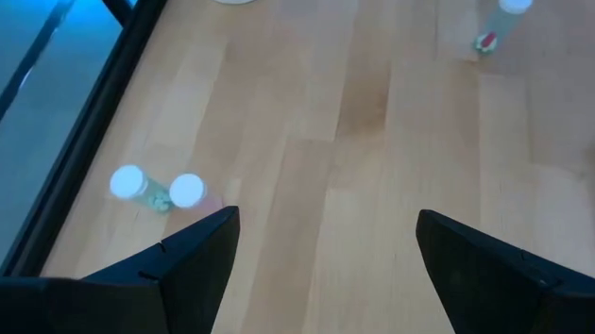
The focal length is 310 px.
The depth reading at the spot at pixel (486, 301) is seven centimetres.
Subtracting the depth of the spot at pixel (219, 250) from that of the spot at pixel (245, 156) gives twenty-two centimetres.
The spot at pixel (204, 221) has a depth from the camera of nine centimetres.
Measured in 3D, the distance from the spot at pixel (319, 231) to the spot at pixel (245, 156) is eleven centimetres.
